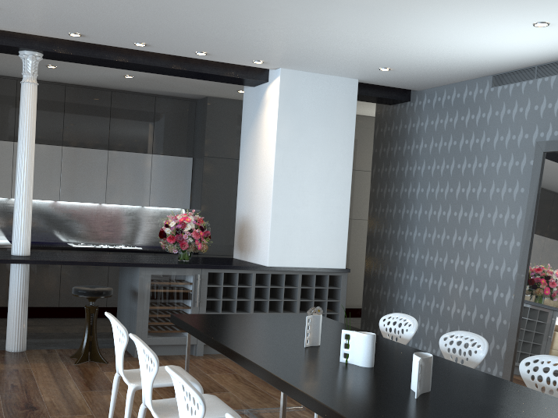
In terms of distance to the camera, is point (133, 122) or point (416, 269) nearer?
point (416, 269)

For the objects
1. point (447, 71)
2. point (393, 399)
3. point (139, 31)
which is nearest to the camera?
point (393, 399)

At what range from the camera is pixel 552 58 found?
621 centimetres

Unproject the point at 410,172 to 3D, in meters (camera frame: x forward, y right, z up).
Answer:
(8.15, 1.52, 0.42)

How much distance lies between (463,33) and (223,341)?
10.4ft

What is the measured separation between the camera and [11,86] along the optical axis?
8.58 m

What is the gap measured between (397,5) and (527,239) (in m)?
2.59

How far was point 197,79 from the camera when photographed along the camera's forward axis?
7.51 meters

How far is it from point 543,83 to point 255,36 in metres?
2.64

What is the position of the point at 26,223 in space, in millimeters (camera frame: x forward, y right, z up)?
(6557, -2435, -138)

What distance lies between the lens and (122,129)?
9.19 m

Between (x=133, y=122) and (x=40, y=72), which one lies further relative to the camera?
(x=133, y=122)

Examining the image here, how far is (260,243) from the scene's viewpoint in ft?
24.3

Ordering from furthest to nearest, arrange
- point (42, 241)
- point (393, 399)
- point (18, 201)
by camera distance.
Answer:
point (42, 241)
point (18, 201)
point (393, 399)

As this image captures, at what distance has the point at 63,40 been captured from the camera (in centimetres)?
655

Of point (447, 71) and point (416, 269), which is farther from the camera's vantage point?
point (416, 269)

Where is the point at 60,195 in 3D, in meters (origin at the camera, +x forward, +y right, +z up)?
(8.86, -2.84, 0.18)

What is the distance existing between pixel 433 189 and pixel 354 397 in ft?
16.4

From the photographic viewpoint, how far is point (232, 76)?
7283mm

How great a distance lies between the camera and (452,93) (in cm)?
756

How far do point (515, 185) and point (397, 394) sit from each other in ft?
13.2

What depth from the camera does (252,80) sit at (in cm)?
744

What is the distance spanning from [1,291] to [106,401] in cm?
371
